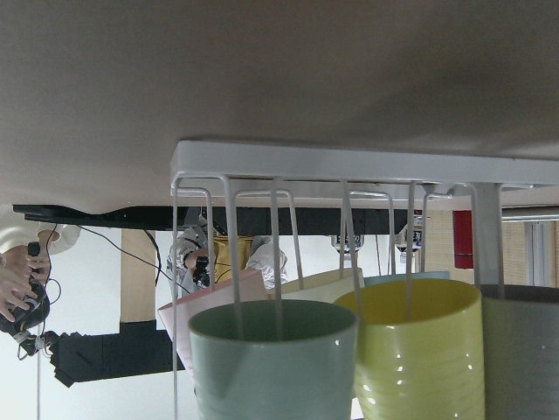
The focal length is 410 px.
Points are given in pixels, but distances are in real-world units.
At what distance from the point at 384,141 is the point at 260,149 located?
5.6cm

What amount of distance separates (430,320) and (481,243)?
9.7cm

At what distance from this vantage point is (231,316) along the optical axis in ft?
0.686

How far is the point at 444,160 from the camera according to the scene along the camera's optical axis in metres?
0.213

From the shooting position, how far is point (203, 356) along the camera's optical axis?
15.6cm

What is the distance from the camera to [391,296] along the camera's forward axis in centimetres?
24.2

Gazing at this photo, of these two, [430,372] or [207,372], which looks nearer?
[207,372]

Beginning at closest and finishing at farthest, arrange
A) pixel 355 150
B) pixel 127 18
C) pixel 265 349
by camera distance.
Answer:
pixel 127 18
pixel 265 349
pixel 355 150

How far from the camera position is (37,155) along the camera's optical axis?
21.0 centimetres

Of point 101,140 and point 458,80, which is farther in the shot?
point 101,140

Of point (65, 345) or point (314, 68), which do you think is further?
point (65, 345)

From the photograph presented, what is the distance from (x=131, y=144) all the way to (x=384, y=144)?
11.8cm

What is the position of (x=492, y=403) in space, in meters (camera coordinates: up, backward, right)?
(-0.097, -0.204, 0.107)

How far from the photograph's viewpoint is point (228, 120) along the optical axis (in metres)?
0.148

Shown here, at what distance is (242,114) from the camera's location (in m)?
0.141

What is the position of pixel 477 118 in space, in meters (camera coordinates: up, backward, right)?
(0.034, -0.147, 0.072)

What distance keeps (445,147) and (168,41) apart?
0.152 m

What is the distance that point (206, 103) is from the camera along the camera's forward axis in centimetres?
12.8

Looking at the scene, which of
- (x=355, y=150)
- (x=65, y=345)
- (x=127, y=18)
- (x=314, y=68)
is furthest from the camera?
(x=65, y=345)

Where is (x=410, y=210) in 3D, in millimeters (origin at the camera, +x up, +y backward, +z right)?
(1, -239, 77)

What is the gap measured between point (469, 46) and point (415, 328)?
12.4 cm

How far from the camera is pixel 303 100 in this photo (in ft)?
0.413

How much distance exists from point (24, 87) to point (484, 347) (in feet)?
0.727
